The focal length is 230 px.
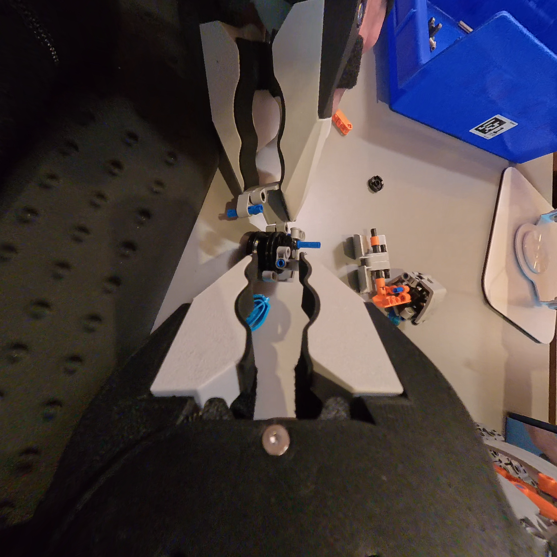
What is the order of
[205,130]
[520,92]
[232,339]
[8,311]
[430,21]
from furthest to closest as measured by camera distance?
[430,21] → [520,92] → [205,130] → [8,311] → [232,339]

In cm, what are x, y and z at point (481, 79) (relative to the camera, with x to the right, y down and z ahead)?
(19.2, -18.8, 22.1)

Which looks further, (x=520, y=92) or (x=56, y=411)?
(x=520, y=92)

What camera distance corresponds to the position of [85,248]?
5.02 inches

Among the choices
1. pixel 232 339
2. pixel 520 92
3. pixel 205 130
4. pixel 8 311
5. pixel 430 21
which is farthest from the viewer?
pixel 430 21

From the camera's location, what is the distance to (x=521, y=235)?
1.070 feet

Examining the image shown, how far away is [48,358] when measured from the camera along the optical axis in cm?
11.7

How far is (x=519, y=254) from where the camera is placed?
1.044ft

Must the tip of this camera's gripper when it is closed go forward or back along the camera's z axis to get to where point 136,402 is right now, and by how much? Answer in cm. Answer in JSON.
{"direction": "back", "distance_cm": 9.3}

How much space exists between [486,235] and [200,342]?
1.278ft

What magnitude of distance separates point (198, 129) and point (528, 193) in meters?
0.478

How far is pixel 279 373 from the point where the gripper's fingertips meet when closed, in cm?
9.5

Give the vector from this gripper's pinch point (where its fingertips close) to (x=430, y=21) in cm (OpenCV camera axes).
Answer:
(18.7, -30.1, 13.5)

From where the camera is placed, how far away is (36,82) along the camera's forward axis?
0.123 metres

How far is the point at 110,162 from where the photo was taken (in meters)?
0.137

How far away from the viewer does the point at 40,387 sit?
4.52 inches

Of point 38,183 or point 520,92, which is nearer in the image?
point 38,183

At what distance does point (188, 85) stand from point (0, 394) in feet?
0.670

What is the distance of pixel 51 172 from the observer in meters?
0.125

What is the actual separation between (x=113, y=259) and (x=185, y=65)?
0.463 ft

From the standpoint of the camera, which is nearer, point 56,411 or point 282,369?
point 56,411

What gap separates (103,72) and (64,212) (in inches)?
3.52

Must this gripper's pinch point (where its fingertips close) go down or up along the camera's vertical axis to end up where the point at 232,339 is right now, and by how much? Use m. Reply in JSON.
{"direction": "down", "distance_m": 0.035}

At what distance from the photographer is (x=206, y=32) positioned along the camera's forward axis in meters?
0.121

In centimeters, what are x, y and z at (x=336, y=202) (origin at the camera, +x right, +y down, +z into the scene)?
(5.5, -7.3, 22.3)

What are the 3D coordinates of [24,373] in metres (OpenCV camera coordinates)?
(-0.123, 0.046, 0.113)

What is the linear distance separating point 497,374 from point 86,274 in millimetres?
420
